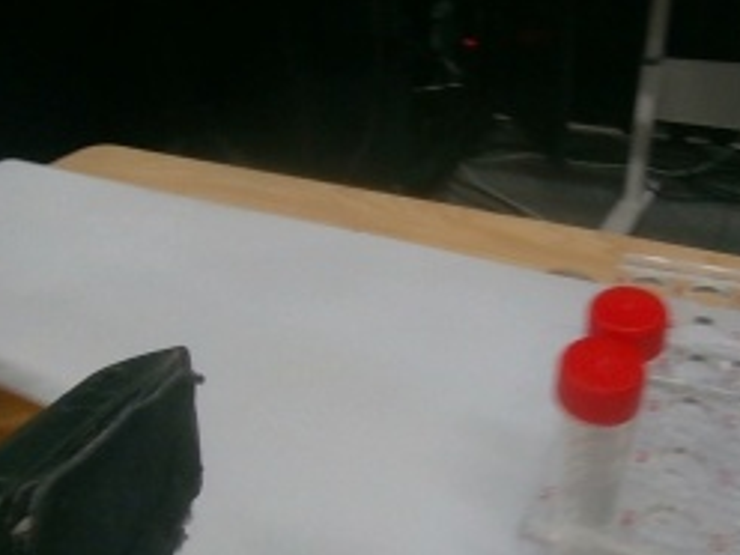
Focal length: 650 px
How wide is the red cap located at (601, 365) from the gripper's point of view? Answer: Close to 19mm.
